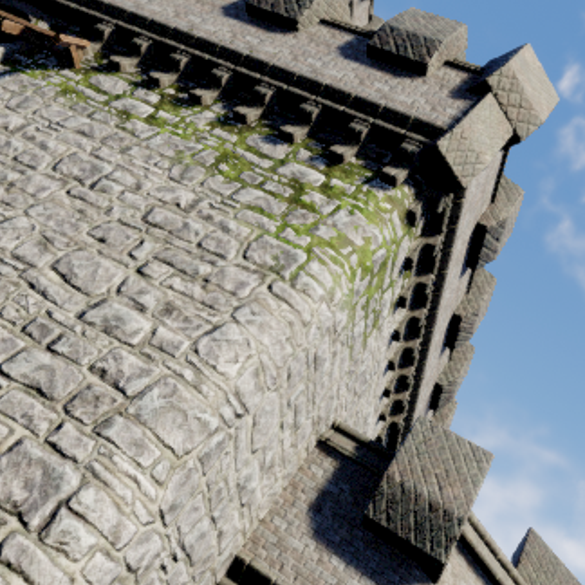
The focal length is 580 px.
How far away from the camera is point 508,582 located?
964 cm

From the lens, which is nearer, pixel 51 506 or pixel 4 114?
pixel 51 506

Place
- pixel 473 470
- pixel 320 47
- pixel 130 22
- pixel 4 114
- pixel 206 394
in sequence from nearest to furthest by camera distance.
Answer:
1. pixel 206 394
2. pixel 473 470
3. pixel 4 114
4. pixel 320 47
5. pixel 130 22

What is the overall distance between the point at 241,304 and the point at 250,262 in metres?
0.73

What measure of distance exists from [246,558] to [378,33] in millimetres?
9365

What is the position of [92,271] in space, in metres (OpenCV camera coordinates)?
(-2.42, -0.32, 7.82)

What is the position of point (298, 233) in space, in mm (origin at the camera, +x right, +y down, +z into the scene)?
(128, -862, 8236)

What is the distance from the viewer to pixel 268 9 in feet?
38.8

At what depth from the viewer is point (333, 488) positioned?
960cm

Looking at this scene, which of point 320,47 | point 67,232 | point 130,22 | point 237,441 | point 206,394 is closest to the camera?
point 206,394

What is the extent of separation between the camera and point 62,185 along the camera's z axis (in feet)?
29.6

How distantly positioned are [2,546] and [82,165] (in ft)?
18.2

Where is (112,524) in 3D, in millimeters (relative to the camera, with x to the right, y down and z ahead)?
(-1580, 2091, 5985)

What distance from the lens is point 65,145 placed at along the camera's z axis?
9723 mm

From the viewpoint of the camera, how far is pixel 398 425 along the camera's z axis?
14.5 m

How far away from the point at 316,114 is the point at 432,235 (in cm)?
297

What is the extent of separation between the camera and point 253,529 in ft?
30.2

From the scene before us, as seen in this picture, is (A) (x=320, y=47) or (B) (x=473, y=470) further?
(A) (x=320, y=47)

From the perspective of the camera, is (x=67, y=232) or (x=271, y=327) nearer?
(x=271, y=327)

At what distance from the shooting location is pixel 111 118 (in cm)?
1028

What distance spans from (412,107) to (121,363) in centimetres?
627

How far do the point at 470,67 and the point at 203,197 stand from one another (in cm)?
591

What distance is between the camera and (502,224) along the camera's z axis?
1209cm
